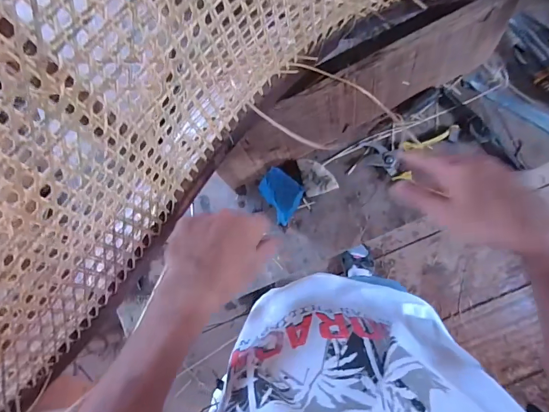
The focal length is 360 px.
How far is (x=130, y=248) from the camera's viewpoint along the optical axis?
0.44 metres

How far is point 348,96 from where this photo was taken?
0.56 m

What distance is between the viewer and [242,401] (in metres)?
0.30

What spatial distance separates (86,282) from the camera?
40.6 cm

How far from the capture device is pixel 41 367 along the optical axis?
1.367 ft

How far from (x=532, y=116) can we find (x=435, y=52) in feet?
0.77

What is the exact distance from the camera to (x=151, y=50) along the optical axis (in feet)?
1.10

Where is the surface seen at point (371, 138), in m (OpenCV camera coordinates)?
(0.179, -0.121, 0.652)

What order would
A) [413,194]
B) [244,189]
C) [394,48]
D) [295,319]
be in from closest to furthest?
[413,194] < [295,319] < [394,48] < [244,189]

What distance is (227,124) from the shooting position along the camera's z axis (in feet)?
1.59

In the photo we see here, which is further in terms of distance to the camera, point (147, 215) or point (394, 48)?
point (394, 48)

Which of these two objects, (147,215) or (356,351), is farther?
(147,215)

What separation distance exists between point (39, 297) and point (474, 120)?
2.274ft

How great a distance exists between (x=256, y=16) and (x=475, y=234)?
322mm

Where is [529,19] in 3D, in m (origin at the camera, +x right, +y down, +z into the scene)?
(0.467, -0.341, 0.658)

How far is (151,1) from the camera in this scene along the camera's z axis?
309 millimetres

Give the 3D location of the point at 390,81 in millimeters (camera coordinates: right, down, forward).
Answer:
(185, -196, 571)

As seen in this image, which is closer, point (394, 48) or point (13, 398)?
point (13, 398)

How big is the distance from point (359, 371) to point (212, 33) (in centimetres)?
35.9

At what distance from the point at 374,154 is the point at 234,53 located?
1.100 feet

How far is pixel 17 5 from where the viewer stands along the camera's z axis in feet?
0.80

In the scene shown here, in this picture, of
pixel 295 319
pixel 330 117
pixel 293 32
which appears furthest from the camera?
pixel 330 117

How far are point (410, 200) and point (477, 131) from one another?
1.180ft
